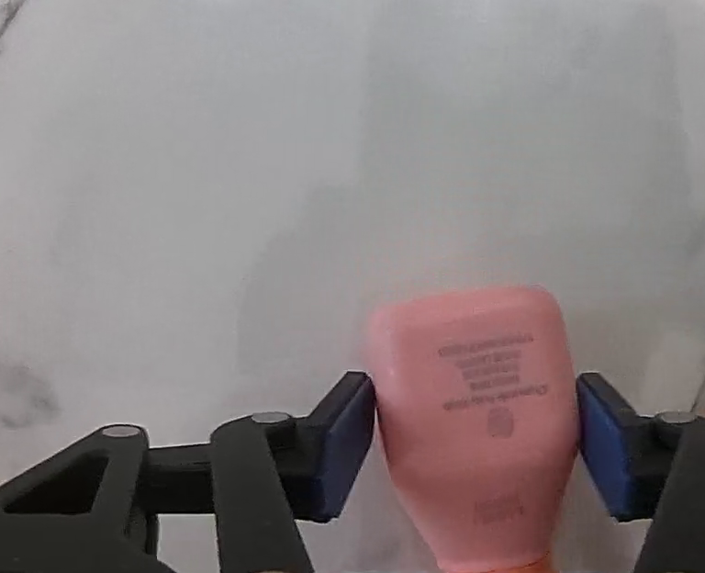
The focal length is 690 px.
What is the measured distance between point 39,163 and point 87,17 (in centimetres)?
5.0

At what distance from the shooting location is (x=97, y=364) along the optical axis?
0.179m

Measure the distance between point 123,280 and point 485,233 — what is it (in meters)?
0.101

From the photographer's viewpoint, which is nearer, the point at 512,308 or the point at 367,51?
the point at 512,308

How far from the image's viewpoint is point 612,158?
189 mm

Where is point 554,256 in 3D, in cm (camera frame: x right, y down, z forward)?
(5.6, -0.8, 18.4)

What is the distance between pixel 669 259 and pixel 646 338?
2.5 cm

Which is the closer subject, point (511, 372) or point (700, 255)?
point (511, 372)

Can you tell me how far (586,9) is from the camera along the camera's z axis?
0.198 meters

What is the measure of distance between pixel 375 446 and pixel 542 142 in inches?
3.84

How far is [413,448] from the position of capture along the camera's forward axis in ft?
0.436

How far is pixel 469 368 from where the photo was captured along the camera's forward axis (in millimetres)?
132

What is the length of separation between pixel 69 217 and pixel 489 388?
128 mm

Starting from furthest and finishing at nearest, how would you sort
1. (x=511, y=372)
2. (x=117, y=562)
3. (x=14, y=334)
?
(x=14, y=334)
(x=511, y=372)
(x=117, y=562)

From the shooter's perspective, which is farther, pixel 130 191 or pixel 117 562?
pixel 130 191

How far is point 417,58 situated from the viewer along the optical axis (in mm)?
194

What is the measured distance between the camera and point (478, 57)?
0.638ft

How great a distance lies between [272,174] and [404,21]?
62 mm

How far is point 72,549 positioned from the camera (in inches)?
2.70

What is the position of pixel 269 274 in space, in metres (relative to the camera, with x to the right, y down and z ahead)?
(-0.022, -0.003, 0.183)

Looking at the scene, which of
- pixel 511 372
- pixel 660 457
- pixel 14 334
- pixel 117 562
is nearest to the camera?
pixel 117 562

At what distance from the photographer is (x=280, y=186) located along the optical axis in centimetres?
18.7

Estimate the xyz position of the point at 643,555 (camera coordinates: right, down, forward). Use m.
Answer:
(0.030, 0.029, 0.065)
